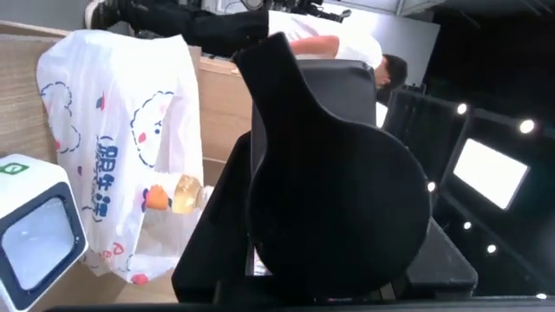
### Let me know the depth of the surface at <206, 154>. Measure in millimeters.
884 millimeters.

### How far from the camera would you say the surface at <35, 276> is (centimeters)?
25.6 centimeters.

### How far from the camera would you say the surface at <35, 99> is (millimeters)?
297 millimeters.

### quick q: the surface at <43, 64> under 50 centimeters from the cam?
Yes.

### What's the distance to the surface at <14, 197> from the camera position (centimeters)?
22.8 centimeters.

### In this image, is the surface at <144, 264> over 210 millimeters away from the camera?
Yes.

